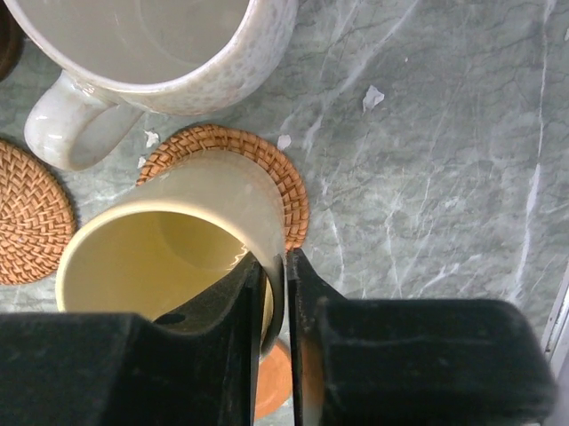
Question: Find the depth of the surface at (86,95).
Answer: roughly 11.9 cm

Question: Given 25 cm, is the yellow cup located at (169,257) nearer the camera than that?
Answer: yes

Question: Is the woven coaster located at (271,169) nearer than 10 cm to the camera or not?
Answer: no

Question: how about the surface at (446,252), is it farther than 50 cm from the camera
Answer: no

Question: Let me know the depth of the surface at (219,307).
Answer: roughly 8.2 cm

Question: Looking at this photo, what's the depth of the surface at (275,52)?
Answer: roughly 13.0 cm

